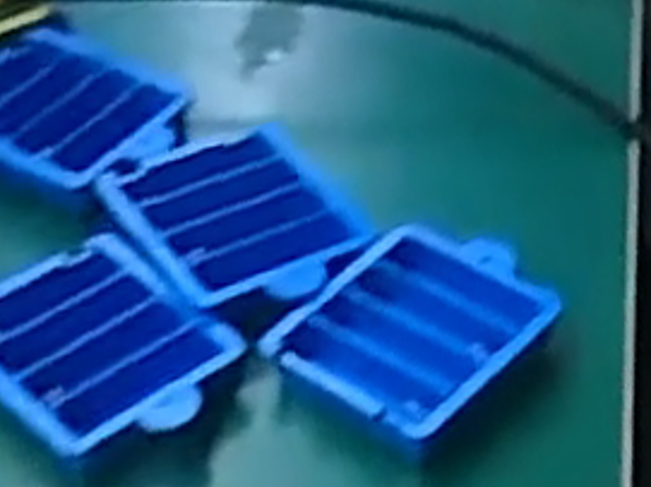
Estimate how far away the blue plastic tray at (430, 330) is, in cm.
48.2
